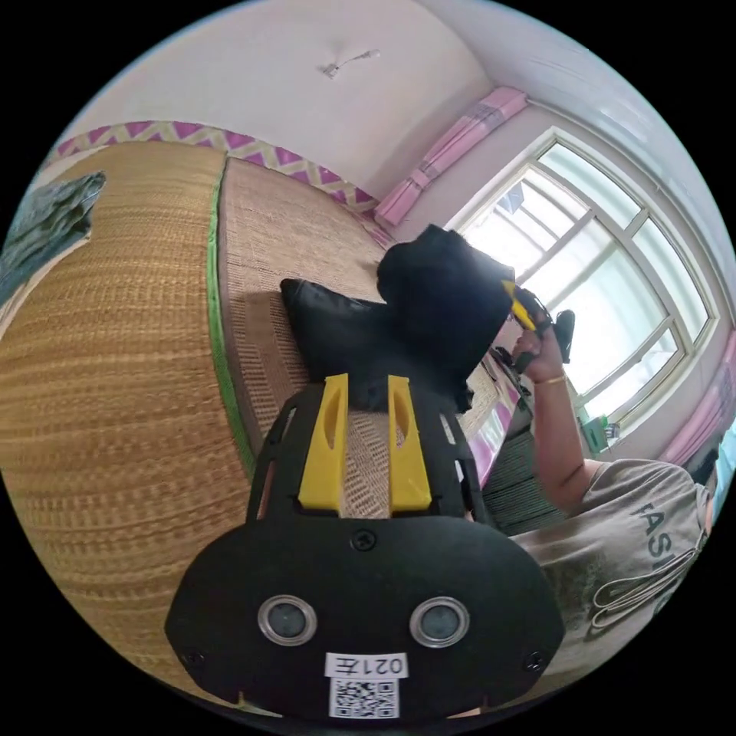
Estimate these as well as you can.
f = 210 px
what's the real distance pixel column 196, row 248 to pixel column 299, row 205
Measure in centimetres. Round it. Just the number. 116
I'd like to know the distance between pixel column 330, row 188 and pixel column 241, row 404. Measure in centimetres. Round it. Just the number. 316
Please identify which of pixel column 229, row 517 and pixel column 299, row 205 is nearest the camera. pixel column 229, row 517
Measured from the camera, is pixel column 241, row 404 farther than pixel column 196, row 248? No.
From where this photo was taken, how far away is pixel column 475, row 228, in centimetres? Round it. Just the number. 225
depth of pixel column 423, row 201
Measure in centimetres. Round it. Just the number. 233
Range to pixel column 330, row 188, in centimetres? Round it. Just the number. 219
